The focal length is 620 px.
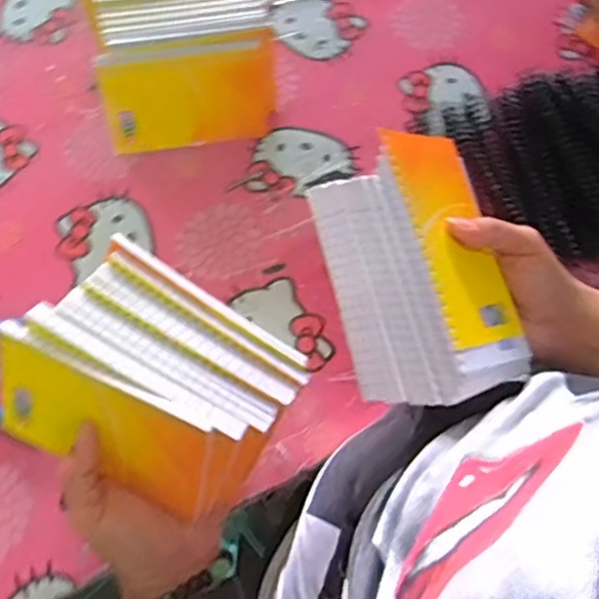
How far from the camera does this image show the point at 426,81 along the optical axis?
54.9 centimetres

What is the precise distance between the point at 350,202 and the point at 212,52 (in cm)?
18.4

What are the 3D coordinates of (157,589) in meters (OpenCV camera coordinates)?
(-0.075, 0.147, 0.351)

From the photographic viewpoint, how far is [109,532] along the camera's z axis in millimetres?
350

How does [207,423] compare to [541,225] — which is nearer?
[207,423]

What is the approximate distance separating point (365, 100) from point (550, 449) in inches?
13.85

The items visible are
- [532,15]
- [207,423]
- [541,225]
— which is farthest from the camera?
[532,15]

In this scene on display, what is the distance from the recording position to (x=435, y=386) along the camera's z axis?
348 mm

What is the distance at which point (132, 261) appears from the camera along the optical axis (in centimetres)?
35.0

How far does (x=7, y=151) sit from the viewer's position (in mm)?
505

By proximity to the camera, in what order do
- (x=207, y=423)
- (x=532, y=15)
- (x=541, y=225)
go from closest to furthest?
(x=207, y=423), (x=541, y=225), (x=532, y=15)

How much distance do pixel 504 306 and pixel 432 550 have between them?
6.53 inches

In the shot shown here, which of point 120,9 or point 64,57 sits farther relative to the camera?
point 64,57

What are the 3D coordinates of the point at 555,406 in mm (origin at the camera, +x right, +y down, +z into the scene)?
(128, 51, 337)

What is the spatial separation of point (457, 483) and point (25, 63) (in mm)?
486

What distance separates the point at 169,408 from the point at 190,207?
225 millimetres

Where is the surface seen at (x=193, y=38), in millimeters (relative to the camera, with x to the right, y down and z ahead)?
(-83, -205, 459)

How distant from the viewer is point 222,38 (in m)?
0.461

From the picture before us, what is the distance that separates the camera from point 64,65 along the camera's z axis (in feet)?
1.717

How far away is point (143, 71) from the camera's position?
0.459 m

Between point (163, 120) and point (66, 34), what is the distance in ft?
0.476

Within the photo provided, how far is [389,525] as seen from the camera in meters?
0.318
